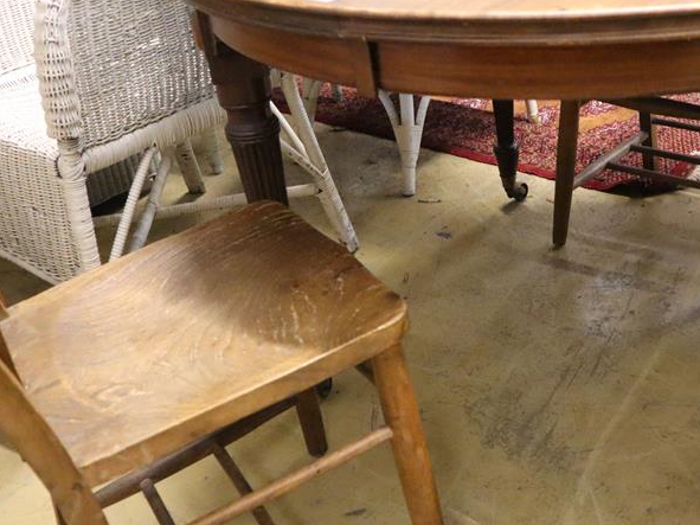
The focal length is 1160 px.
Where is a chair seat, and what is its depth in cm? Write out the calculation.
Location: (197, 334)
Opposite edges: (25, 389), (374, 280)
Apparent span = √((374 - 25)² + (389 - 280)²) = 366 px
Actual span ≈ 41.6 cm
Depth = focal length · actual span / apparent span = 1160 · 41.6 / 366 = 131.8 cm
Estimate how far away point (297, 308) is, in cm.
135.1
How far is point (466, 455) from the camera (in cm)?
175.7
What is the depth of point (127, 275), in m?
1.441
